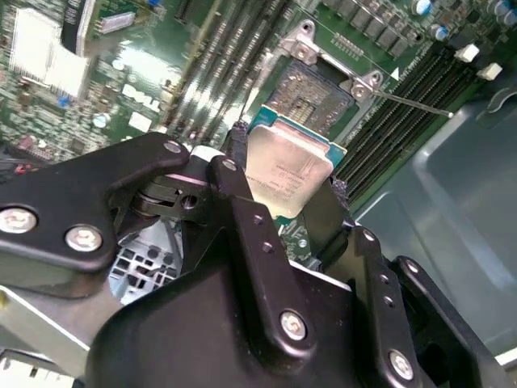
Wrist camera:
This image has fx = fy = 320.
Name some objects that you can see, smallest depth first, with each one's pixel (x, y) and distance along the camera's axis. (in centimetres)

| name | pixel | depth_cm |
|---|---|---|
| metal CPU socket | [286, 164] | 14.5 |
| silver heatsink | [38, 54] | 20.3 |
| black memory slot | [418, 90] | 21.1 |
| green motherboard | [76, 79] | 21.2 |
| black memory slot | [420, 121] | 22.4 |

